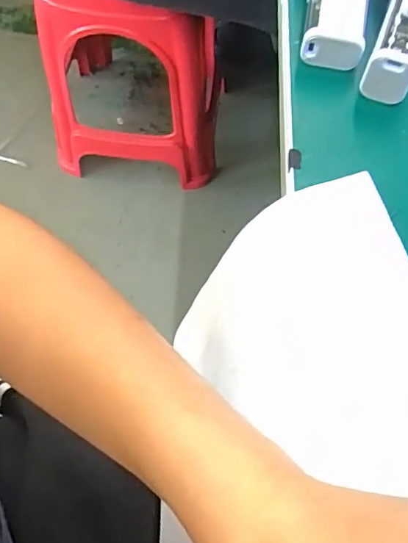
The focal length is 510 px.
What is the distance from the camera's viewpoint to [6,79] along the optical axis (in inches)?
59.44

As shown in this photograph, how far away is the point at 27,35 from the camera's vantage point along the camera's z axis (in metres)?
1.37

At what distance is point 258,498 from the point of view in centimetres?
14.9

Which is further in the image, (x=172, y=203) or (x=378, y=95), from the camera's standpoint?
(x=172, y=203)

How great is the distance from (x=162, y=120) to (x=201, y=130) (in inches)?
9.76

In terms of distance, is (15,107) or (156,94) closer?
(156,94)

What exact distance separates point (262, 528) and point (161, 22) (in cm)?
81.8

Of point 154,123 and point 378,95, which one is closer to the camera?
point 378,95

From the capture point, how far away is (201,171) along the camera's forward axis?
3.704ft

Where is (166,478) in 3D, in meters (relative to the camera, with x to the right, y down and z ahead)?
(-0.012, 0.065, 0.163)

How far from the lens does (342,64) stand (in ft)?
1.08

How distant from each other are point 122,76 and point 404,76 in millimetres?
1131

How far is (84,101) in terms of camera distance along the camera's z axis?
4.193 feet

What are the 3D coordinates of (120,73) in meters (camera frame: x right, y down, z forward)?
(-0.215, -0.517, 1.317)

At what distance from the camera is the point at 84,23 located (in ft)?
2.73

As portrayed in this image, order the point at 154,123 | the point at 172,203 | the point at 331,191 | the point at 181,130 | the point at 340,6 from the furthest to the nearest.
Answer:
the point at 154,123 → the point at 172,203 → the point at 181,130 → the point at 340,6 → the point at 331,191

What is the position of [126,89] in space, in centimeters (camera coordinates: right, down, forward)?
(-19.6, -46.5, 129.0)

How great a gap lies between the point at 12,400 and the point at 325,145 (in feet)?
0.96

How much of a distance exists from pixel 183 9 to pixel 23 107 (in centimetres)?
96.0

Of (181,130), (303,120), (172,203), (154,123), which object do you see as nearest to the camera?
(303,120)

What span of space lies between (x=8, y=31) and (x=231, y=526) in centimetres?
154.0

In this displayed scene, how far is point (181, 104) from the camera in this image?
38.30 inches

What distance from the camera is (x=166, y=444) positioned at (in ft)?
0.54
